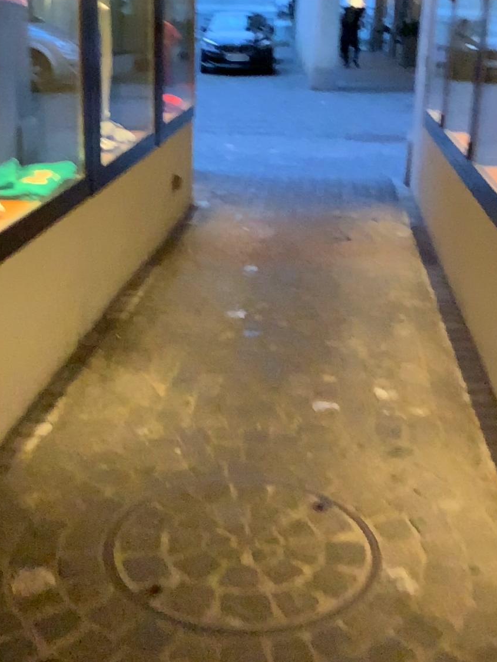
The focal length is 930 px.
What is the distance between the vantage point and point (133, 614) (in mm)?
2034

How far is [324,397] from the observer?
3141 mm

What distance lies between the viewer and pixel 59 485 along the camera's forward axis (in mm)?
2551

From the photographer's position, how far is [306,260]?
183 inches

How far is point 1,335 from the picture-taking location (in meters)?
2.77

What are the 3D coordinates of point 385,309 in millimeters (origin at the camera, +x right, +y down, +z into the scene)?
(584, -94, 3985)

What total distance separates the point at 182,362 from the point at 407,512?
1221mm

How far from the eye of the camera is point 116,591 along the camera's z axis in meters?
2.11

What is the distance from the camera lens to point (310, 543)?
91.1 inches

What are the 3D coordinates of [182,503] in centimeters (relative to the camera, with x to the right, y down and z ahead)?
(-17, 45, 248)

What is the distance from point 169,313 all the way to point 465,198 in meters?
1.32

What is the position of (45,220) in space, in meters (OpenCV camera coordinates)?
(-0.69, -0.37, 3.14)

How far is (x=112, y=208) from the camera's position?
13.0 ft

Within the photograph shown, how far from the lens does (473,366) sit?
333 centimetres

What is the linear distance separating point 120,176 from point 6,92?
0.79 m
